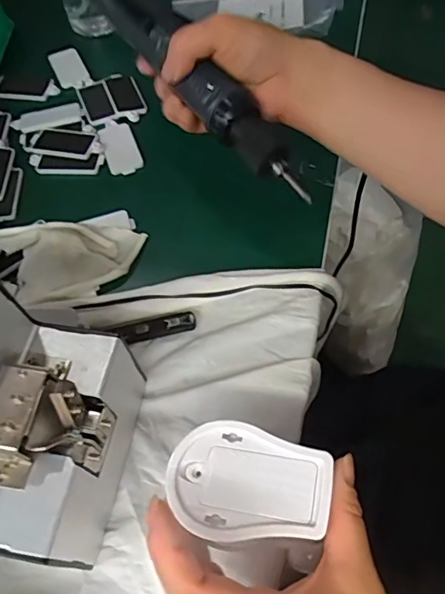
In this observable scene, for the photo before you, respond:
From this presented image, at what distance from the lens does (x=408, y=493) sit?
60.4 cm

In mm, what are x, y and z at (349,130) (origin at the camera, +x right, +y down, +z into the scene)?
(93, -121, 362)

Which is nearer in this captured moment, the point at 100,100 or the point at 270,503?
the point at 270,503

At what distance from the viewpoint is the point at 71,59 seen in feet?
1.856

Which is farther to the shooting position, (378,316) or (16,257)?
(378,316)

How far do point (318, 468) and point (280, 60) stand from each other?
0.277m

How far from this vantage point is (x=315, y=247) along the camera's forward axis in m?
0.434

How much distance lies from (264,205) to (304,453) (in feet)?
0.861

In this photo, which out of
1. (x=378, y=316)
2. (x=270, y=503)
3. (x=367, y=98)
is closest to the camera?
(x=270, y=503)

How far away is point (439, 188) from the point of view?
1.170 feet

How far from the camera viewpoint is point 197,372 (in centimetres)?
37.4

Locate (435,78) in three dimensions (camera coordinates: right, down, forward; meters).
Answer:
(0.914, -0.936, 2.116)

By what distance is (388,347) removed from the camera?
1014mm

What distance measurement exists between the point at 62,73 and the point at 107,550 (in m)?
0.483

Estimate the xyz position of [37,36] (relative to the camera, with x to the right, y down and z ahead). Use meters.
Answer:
(-0.211, -0.298, 0.592)

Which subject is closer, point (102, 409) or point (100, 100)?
point (102, 409)

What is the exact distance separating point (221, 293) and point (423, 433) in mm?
365

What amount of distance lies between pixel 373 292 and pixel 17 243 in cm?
65.7

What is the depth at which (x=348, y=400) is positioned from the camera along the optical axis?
63.0 cm

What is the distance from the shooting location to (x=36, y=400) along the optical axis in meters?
0.270

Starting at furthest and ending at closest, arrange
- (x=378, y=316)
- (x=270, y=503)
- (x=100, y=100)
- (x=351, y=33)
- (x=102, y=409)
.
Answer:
(x=378, y=316)
(x=351, y=33)
(x=100, y=100)
(x=102, y=409)
(x=270, y=503)

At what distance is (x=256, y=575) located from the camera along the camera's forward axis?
1.023 feet

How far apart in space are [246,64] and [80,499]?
0.319 meters
